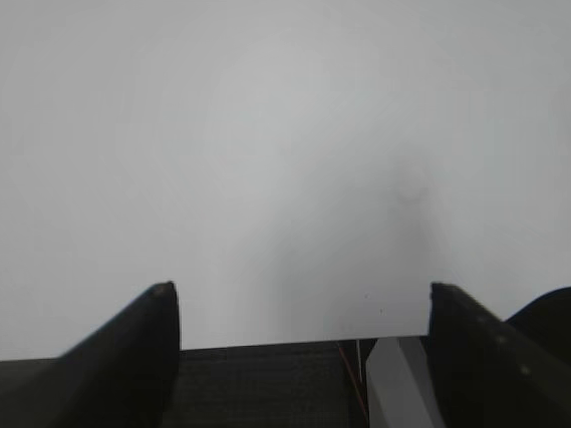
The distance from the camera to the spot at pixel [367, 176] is 29.3 centimeters.
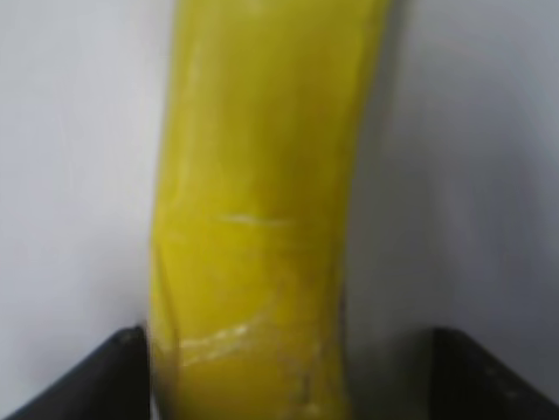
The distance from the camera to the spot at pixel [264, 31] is 9.5 centimeters.
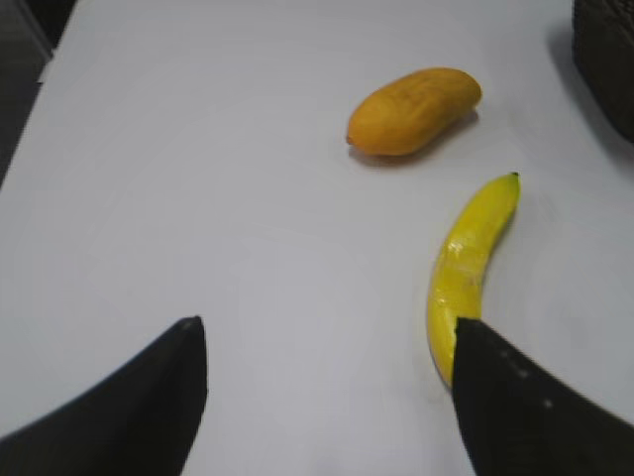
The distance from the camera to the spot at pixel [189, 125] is 43.7 centimeters.
